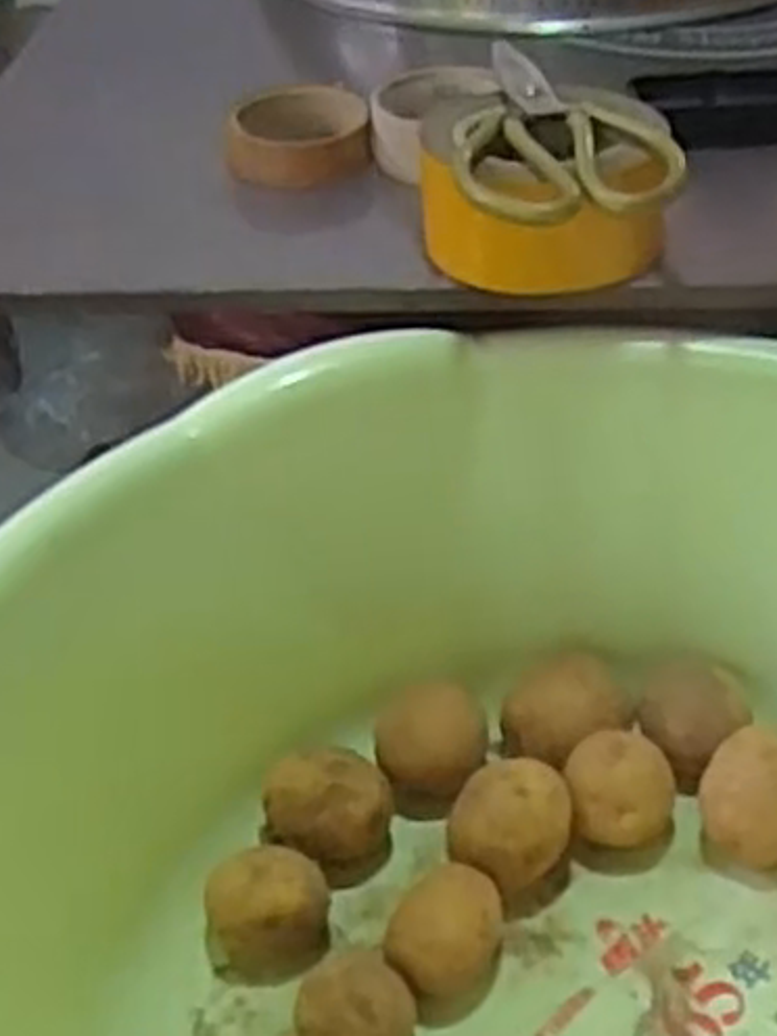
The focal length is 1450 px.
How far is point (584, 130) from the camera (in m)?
0.71
